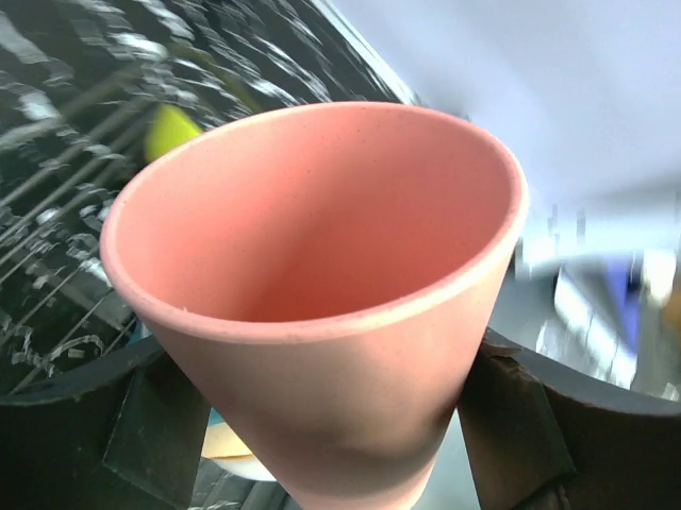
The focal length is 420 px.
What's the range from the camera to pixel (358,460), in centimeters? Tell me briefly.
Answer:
About 9 centimetres.
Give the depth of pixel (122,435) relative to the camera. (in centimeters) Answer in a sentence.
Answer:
It's 8 centimetres away.
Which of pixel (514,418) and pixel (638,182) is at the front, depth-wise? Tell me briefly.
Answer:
Looks like pixel (514,418).
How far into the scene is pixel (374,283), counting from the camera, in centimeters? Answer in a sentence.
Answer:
I'd estimate 14 centimetres.
